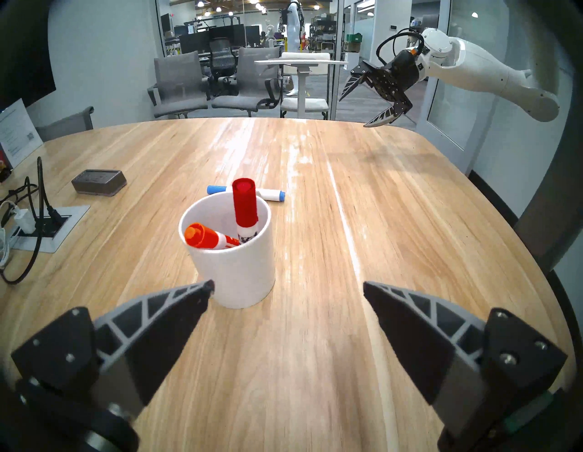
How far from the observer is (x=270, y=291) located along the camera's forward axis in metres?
0.25

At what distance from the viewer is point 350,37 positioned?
16.363ft

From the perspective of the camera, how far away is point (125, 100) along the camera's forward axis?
1.55 meters

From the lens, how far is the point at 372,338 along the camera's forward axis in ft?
0.69

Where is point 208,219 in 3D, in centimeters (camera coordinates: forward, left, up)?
(22.7, 8.5, 0.5)

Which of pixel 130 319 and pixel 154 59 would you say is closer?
pixel 130 319

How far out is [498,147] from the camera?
4.575ft

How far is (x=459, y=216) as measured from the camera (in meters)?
0.35

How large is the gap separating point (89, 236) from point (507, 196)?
221.1 centimetres

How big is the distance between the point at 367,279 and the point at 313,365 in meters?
0.12

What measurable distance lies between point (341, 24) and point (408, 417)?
2.67 metres

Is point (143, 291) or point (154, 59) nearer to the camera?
point (143, 291)

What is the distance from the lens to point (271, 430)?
0.505ft

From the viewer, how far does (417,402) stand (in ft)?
0.54

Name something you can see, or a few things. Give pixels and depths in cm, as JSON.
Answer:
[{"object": "red-capped marker", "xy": [244, 205], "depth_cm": 16.4}, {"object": "orange-capped marker", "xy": [206, 237], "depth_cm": 17.3}]

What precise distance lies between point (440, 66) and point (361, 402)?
0.62m

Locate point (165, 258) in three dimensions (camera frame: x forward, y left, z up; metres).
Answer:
(0.283, 0.167, -0.045)

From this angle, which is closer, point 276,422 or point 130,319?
point 130,319
